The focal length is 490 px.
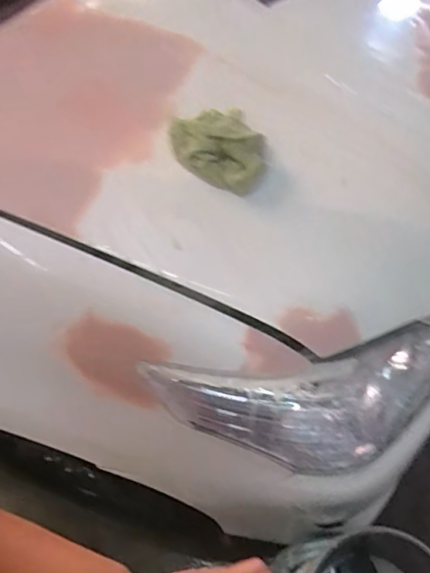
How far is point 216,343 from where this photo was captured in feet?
1.981

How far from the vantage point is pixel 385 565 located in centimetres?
80.1

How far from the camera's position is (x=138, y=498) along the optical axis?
125.0cm

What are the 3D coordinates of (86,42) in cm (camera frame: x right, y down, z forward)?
(-18.7, -35.7, 73.1)

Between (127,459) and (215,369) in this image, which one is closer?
(215,369)

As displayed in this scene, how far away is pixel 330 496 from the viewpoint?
76.7 cm

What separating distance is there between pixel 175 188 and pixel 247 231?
109mm

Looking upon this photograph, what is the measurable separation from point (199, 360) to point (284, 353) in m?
0.107

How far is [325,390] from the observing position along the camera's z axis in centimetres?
62.3

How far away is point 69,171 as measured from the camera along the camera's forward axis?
0.612 m

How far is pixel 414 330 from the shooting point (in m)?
0.723

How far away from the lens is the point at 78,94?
2.185 feet

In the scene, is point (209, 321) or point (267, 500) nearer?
point (209, 321)

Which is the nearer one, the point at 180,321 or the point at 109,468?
the point at 180,321

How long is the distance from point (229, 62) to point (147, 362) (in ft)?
1.670

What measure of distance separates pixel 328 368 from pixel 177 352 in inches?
7.81

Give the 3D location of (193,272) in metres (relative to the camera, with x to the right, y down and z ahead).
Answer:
(-0.026, -0.018, 0.630)

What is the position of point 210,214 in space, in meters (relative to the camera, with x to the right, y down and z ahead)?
(-0.004, -0.089, 0.605)

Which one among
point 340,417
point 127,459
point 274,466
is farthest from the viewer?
point 127,459

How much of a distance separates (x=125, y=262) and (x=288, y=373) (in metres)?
0.242

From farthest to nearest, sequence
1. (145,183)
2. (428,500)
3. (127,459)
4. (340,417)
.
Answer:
(428,500) → (127,459) → (340,417) → (145,183)

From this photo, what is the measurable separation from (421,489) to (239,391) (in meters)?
1.166

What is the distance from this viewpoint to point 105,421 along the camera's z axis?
760 mm
